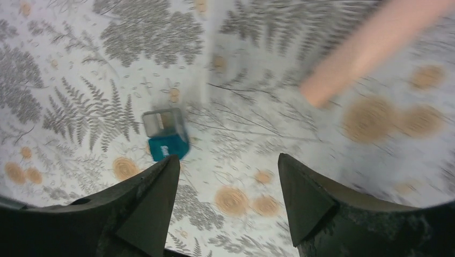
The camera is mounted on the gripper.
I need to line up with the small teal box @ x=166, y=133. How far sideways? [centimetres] left by 7.0 centimetres
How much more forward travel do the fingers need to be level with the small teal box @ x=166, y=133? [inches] 3.3 inches
